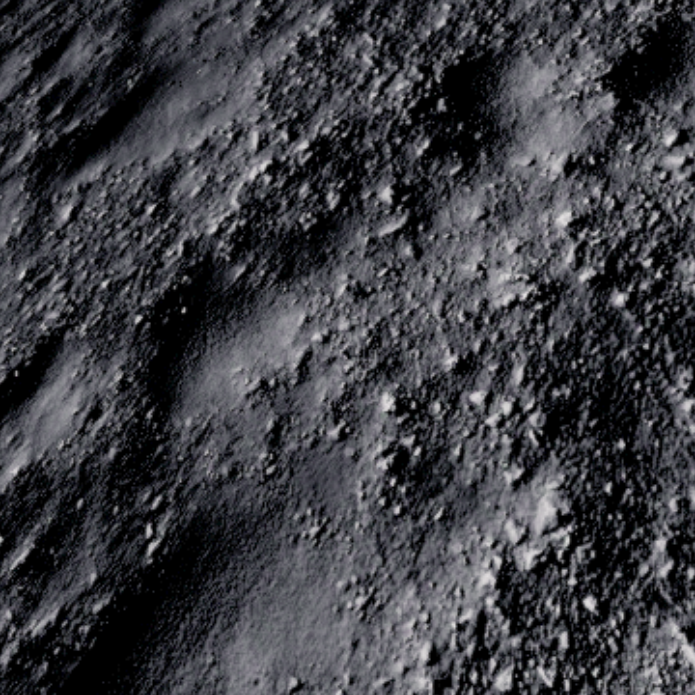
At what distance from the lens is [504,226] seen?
3.05 meters

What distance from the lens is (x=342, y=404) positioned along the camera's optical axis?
294 centimetres

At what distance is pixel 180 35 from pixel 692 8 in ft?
13.8

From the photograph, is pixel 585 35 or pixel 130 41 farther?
pixel 130 41

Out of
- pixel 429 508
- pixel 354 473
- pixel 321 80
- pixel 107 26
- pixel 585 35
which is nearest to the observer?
pixel 429 508

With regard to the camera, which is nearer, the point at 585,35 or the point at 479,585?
the point at 479,585

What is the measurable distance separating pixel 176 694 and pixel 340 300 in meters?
1.91

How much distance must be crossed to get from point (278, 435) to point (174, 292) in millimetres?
1360

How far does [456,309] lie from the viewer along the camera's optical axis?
9.60ft

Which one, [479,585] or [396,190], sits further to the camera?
[396,190]

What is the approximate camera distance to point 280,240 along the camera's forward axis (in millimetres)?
3716

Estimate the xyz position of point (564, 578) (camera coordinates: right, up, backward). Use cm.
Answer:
(78, -82, -215)

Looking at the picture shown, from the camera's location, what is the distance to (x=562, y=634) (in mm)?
2066

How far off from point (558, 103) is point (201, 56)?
10.6 ft

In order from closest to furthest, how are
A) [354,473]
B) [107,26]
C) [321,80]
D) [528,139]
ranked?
[354,473] < [528,139] < [321,80] < [107,26]

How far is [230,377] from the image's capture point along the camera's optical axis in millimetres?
3336

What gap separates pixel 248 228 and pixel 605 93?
2.20m

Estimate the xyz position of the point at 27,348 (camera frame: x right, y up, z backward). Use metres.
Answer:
(-2.05, 0.00, -4.22)

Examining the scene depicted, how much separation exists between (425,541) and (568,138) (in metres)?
2.18

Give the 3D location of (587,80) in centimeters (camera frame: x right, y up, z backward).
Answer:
(134, 148, -331)

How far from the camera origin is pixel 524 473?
2.39 metres

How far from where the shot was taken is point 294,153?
409cm

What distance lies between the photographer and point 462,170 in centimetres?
337
